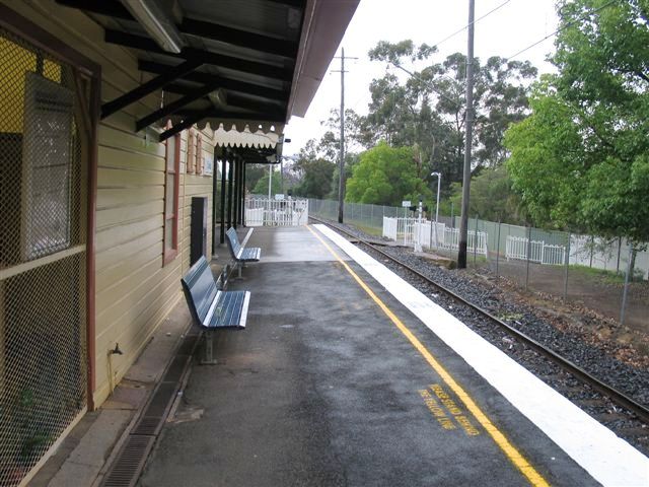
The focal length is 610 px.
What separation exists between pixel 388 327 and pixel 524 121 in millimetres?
13909

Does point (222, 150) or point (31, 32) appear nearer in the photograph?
point (31, 32)

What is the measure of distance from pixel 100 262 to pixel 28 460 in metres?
1.80

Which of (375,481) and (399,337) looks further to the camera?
(399,337)

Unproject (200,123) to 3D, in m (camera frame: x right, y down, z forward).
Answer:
(-1.65, -1.59, 8.09)

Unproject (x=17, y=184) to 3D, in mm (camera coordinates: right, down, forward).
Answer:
(-1806, -349, 3598)

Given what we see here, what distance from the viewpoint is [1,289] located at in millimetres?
3576

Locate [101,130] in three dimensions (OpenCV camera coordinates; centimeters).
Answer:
(-183, -93, 502)

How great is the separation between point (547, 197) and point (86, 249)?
51.6ft

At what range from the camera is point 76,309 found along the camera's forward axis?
465 cm

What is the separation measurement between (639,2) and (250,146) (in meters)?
10.3

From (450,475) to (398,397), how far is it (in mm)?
1514

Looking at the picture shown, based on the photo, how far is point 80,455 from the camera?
4180mm

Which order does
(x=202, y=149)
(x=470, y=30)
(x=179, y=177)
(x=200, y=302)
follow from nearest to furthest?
1. (x=200, y=302)
2. (x=179, y=177)
3. (x=202, y=149)
4. (x=470, y=30)

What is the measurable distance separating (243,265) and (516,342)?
7222mm

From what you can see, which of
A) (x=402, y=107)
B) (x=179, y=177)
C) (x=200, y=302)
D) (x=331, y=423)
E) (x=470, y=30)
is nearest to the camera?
(x=331, y=423)

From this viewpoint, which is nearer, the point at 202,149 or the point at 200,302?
the point at 200,302

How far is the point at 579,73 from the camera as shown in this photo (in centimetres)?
1548

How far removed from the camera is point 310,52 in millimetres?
4258

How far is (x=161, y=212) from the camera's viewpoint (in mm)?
8109

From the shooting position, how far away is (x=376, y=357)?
6.93 metres

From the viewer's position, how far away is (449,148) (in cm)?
6575

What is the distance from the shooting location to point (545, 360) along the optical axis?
7402mm
